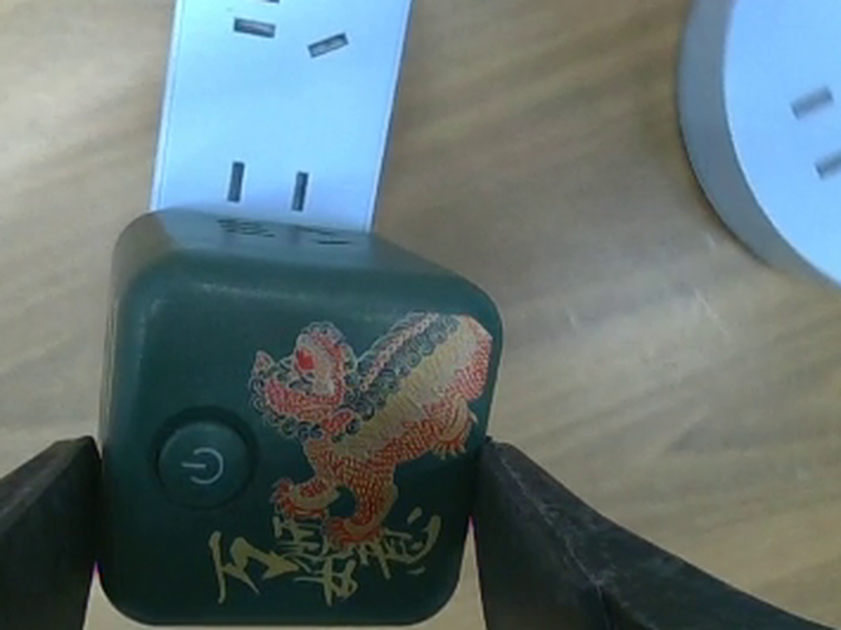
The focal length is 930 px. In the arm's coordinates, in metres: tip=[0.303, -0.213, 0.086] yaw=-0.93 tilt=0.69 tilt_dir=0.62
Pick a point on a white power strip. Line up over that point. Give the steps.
White power strip: pixel (302, 3)
Going straight down, the gripper lands at: (287, 460)
Gap right in the picture ≈ 0.002 m
Gap up in the picture ≈ 0.077 m
Picture right, in the arm's axes = (cos(yaw), sin(yaw)) = (cos(-0.93), sin(-0.93)) = (0.598, -0.802)
Picture up, in the arm's axes = (-sin(yaw), cos(yaw)) = (0.802, 0.598)
Move = gap right × picture right + gap up × picture up = 0.002 × (0.598, -0.802) + 0.077 × (0.802, 0.598) = (0.063, 0.044) m
New position = tip + move = (0.303, -0.213) + (0.063, 0.044) = (0.366, -0.169) m
Distance to move = √(0.063² + 0.044²) = 0.077 m
Lined up before moving (within 0.02 m)? 0.077 ≥ 0.02, so no
